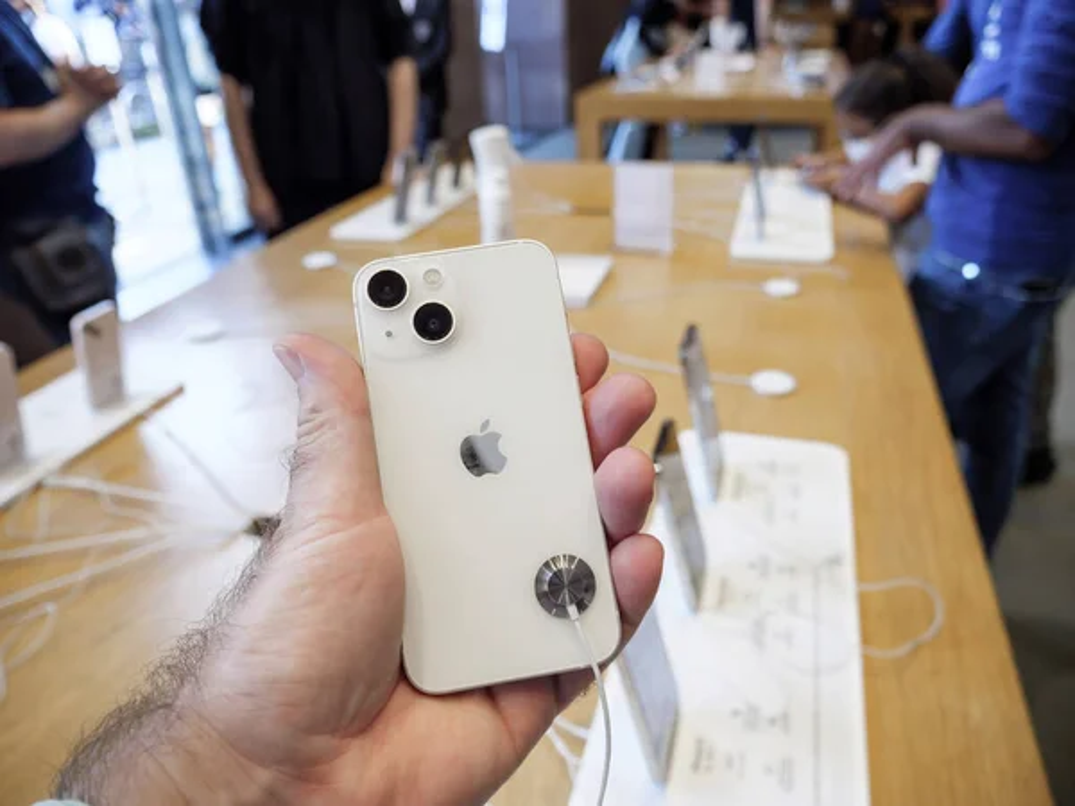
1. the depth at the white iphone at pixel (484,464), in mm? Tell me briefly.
Close to 365 millimeters.
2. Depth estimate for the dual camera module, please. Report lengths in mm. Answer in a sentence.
Its depth is about 366 millimeters.
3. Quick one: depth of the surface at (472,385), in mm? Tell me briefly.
Roughly 367 millimeters from the viewpoint.
